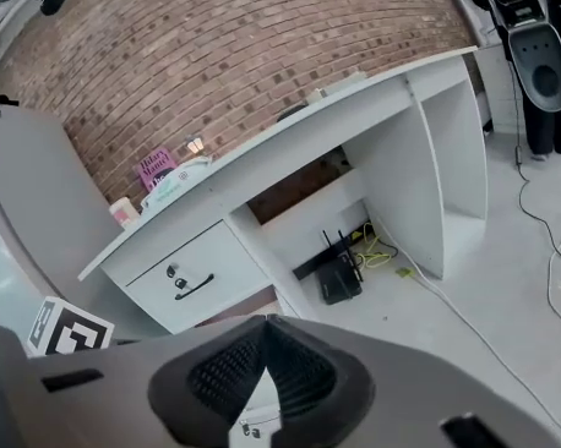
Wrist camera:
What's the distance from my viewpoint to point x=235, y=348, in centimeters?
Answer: Estimated at 7.4 cm.
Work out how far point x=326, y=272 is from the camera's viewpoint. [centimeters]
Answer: Maybe 94.8 cm.
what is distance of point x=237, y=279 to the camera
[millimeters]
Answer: Around 391 mm.
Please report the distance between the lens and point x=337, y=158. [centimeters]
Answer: 91.7 cm from the camera.
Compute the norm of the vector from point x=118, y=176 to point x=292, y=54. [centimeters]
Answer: approx 102.2 cm
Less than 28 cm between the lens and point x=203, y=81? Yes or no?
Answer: no
